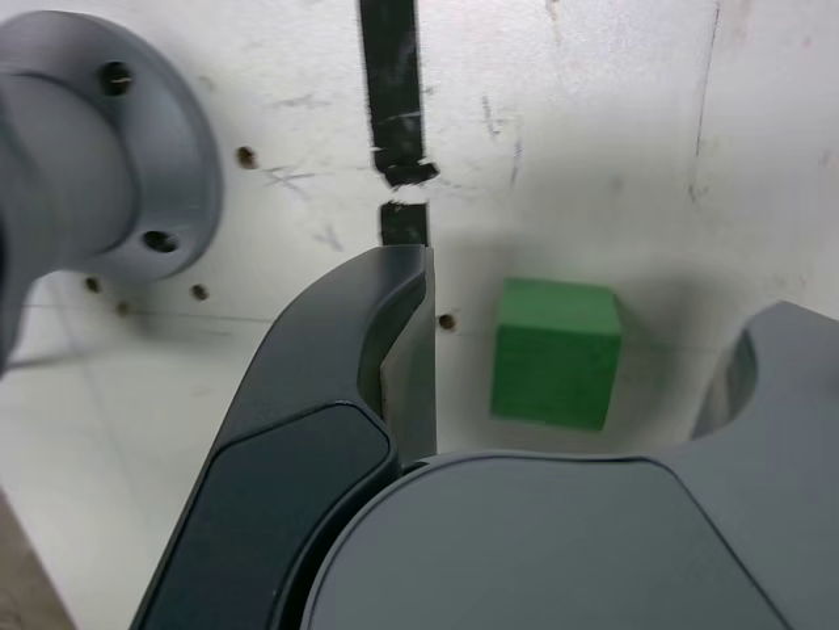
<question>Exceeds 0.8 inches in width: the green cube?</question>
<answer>yes</answer>
